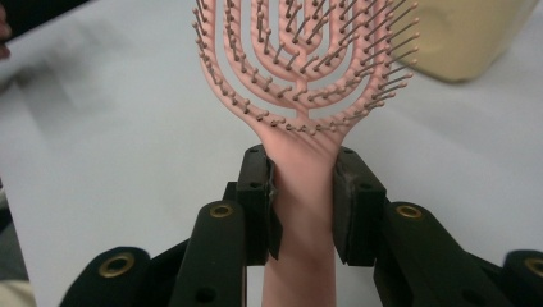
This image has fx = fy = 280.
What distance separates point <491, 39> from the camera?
18.3 cm
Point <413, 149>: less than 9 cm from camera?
no
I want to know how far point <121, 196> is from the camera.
21.7 cm
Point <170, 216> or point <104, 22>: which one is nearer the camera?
point <170, 216>
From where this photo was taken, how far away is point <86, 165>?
24.1 cm
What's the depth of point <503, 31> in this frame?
18.3 cm
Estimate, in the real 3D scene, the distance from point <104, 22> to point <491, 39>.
43.1 cm
